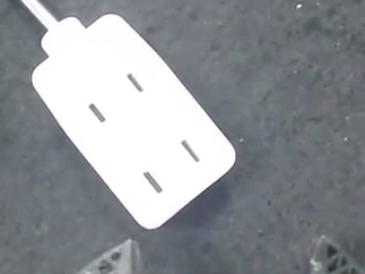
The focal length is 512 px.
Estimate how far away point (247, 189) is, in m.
0.15
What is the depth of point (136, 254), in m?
0.12
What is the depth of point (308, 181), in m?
0.15
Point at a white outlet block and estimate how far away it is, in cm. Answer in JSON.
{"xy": [134, 120], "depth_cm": 12.4}
